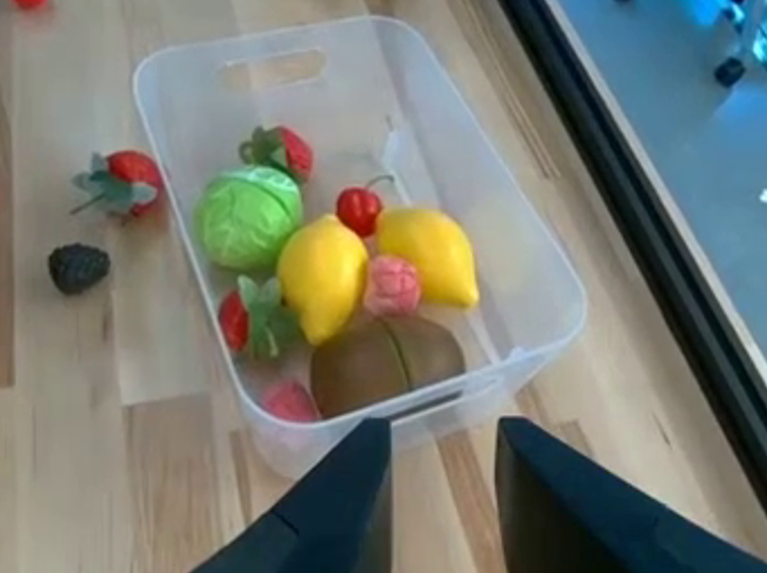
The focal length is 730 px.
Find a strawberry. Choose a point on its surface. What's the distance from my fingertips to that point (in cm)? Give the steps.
Where the fingertips would meet: at (453, 450), depth ≈ 10.9 cm
Strawberry: at (273, 149), depth ≈ 36.3 cm
Ahead = object depth − fingertip depth = 36.3 − 10.9 = 25.4 cm
Right of the fingertips ≈ -6.5 cm
Down from the fingertips ≈ -10.6 cm
Distance = √(ahead² + right² + down²) = √(25.4² + (-6.5)² + (-10.6)²) = 28.3 cm
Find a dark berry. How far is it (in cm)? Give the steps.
Pixel: (79, 264)
Opposite edges: (52, 278), (104, 252)
Span in the image = √((104 − 52)² + (278 − 252)²) = 58 px
Actual span ≈ 2.6 cm
Distance from the camera = focal length × actual span ÷ span in the image = 730 × 2.6 ÷ 58 = 32.7 cm
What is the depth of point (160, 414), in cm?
32.1
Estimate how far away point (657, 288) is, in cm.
38.5
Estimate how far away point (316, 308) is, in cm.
31.7
